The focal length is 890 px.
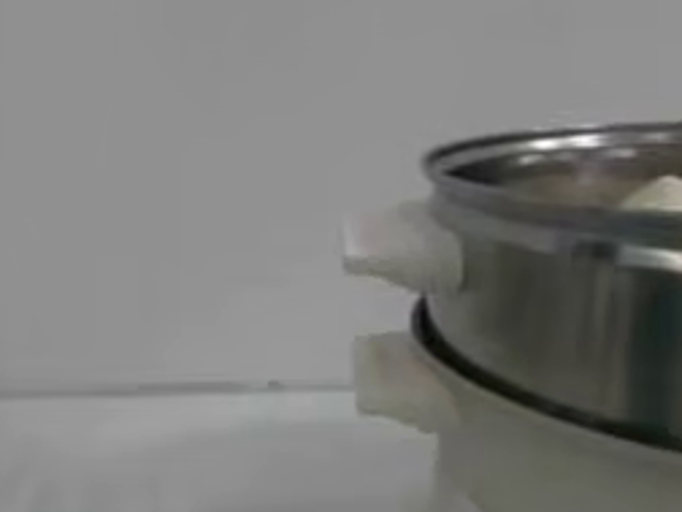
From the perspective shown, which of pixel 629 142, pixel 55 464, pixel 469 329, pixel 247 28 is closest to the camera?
pixel 469 329

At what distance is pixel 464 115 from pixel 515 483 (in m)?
0.394

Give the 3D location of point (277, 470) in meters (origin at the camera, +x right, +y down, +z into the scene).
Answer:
(-0.043, 0.142, 0.582)

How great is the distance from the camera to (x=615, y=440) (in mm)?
291

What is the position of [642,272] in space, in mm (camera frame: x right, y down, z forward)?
(89, 6, 279)

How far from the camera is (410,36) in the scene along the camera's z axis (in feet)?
2.184

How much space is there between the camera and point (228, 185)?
2.227 feet

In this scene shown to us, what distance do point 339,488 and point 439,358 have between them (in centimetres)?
22.5

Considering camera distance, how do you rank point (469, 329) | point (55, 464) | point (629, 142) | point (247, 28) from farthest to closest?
point (247, 28), point (55, 464), point (629, 142), point (469, 329)

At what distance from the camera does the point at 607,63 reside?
680 mm

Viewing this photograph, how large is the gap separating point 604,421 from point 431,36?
42.6 centimetres

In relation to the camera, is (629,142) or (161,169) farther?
(161,169)

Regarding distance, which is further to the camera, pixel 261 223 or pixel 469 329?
pixel 261 223

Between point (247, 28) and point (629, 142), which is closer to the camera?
point (629, 142)

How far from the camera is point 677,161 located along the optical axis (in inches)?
19.87

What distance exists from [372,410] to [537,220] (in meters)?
0.116

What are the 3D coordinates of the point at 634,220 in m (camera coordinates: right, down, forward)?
(0.086, -0.010, 0.277)

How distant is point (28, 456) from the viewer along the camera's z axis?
592mm

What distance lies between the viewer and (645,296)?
27.9cm

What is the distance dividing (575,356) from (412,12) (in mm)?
416

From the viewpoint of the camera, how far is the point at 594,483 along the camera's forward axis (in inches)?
12.05

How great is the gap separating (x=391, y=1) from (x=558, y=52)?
127 mm

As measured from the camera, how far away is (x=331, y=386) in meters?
0.719
